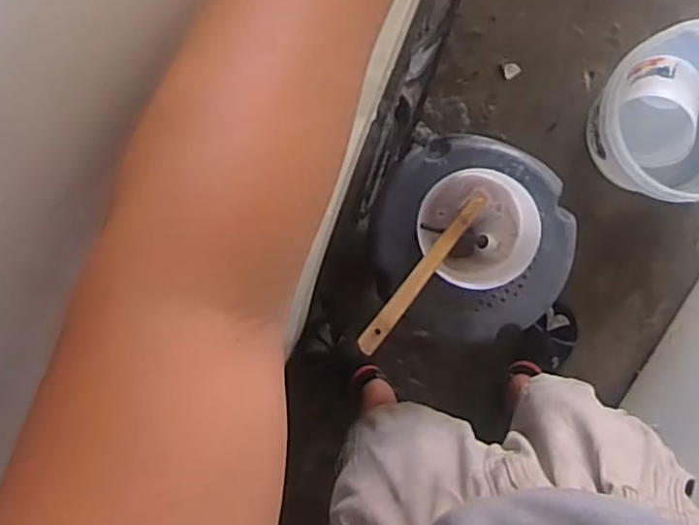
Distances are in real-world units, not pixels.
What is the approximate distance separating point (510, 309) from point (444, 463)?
1.047 feet

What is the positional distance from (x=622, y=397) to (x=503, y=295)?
23.85 inches

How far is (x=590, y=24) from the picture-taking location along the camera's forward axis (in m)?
1.36

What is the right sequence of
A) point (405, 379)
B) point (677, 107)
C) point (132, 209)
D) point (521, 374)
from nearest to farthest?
point (132, 209)
point (677, 107)
point (521, 374)
point (405, 379)

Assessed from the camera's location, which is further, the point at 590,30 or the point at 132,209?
the point at 590,30

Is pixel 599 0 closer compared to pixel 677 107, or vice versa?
pixel 677 107

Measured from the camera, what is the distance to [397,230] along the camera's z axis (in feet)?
3.31

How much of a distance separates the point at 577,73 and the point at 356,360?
0.80m

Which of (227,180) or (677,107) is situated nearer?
(227,180)

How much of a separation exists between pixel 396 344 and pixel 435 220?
54.8 centimetres

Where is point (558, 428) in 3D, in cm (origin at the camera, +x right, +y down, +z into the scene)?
(25.3, 20.1, 75.7)

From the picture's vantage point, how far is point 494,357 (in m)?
1.37

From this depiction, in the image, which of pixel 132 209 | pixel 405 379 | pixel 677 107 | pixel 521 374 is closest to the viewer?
pixel 132 209

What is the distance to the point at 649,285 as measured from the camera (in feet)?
4.58

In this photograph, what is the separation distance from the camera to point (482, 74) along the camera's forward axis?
1393mm

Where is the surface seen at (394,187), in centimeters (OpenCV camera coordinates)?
(7.1, -11.7, 100.4)

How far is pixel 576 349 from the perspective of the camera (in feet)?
4.68

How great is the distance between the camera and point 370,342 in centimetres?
70.4

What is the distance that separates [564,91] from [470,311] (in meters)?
0.66

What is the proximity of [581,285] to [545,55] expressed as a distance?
51.8 cm

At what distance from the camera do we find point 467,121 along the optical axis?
4.636 ft

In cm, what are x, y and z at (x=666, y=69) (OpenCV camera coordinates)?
(58.2, -35.4, 113.5)

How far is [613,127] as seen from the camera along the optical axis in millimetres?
1123
